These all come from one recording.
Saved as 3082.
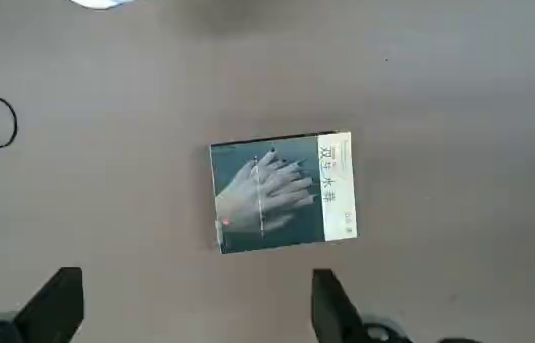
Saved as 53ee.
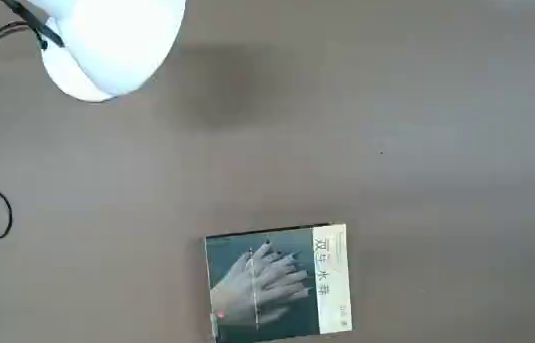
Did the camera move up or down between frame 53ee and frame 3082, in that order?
down
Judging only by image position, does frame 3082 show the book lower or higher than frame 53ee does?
higher
